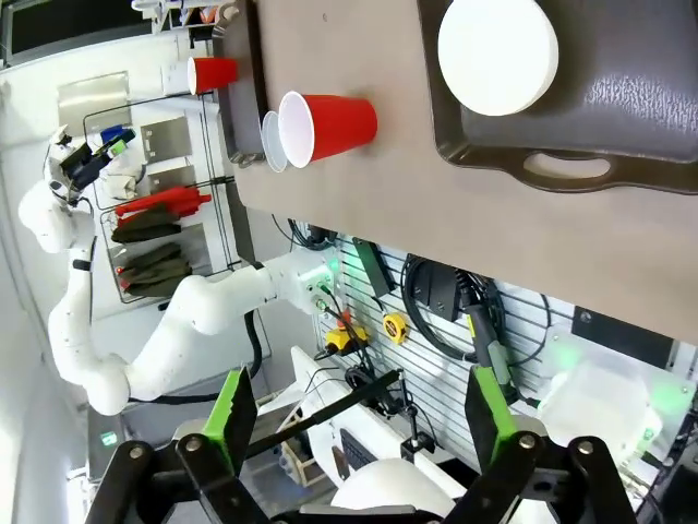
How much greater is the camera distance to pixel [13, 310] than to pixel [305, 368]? 1.51 metres.
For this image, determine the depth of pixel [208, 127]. 3.65 metres.
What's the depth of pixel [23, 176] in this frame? 2.71 metres.
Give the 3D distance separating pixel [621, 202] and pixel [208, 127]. 4.02 metres.
